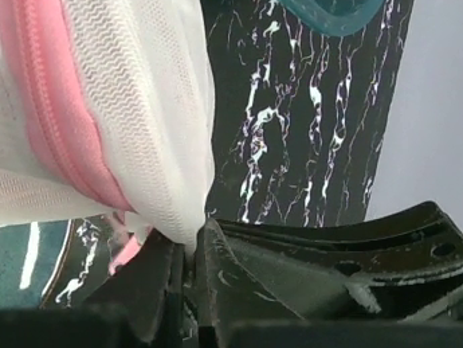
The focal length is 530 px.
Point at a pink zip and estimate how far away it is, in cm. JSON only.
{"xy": [38, 74], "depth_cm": 9.8}
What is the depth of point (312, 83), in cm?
51.8
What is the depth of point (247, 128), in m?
0.463
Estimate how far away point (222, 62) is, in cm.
41.8
